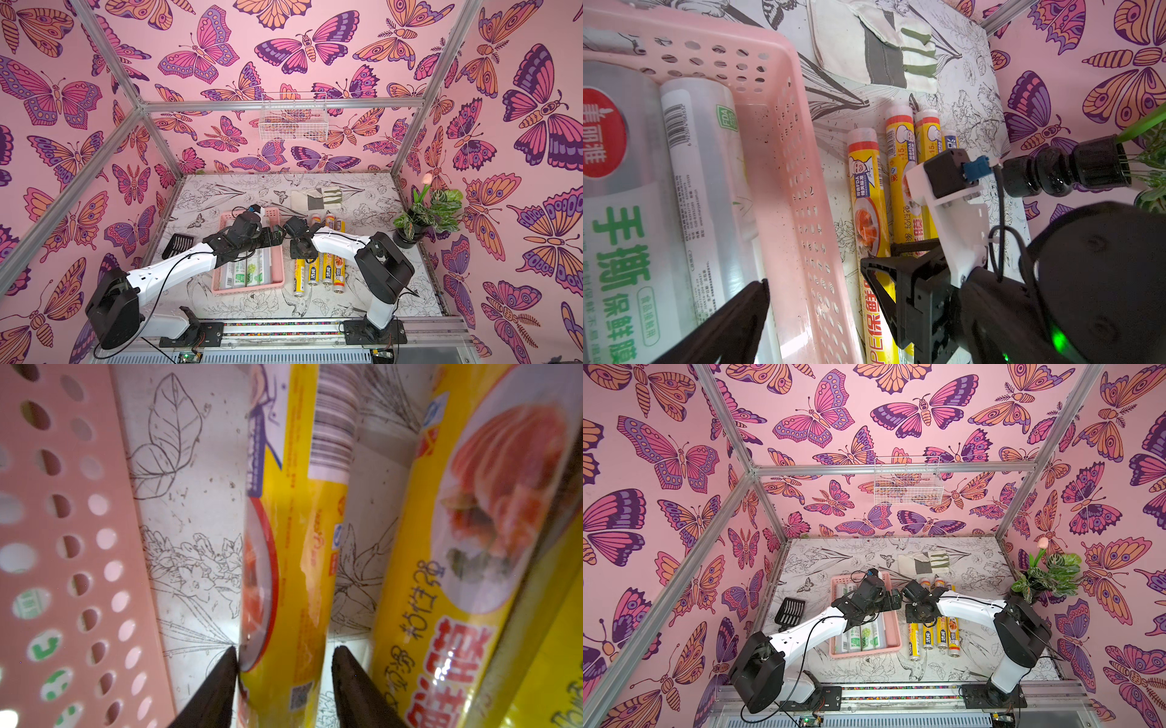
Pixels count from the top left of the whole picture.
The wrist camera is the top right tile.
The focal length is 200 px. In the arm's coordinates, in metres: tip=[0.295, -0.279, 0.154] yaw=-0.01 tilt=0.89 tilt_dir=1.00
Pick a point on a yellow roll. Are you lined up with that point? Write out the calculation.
Yellow roll: pixel (868, 204)
Going straight down, the gripper lands at: (789, 262)
Gap right in the image ≈ 0.075 m
Gap up in the image ≈ 0.057 m
Image right, in the arm's axes = (cos(yaw), sin(yaw)) = (cos(-0.01), sin(-0.01)) = (1.000, -0.010)
Image up, in the arm's axes = (-sin(yaw), cos(yaw)) = (0.010, 1.000)
Move = gap right * image right + gap up * image up = 0.075 * (1.000, -0.010) + 0.057 * (0.010, 1.000) = (0.076, 0.056) m
Goal = tip + move = (0.295, -0.279) + (0.076, 0.056) = (0.371, -0.223) m
Distance to move = sqrt(0.076^2 + 0.056^2) = 0.094 m
Lined up (within 0.02 m)? 0.094 >= 0.02, so no
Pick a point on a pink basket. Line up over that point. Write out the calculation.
Pink basket: pixel (784, 132)
Going straight down, the gripper lands at: (789, 262)
Gap right in the image ≈ -0.022 m
Gap up in the image ≈ 0.116 m
Image right, in the arm's axes = (cos(yaw), sin(yaw)) = (cos(-0.01), sin(-0.01)) = (1.000, -0.010)
Image up, in the arm's axes = (-sin(yaw), cos(yaw)) = (0.010, 1.000)
Move = gap right * image right + gap up * image up = -0.022 * (1.000, -0.010) + 0.116 * (0.010, 1.000) = (-0.021, 0.116) m
Goal = tip + move = (0.295, -0.279) + (-0.021, 0.116) = (0.274, -0.163) m
Distance to move = sqrt((-0.021)^2 + 0.116^2) = 0.118 m
Already lined up (within 0.02 m)? 0.118 >= 0.02, so no
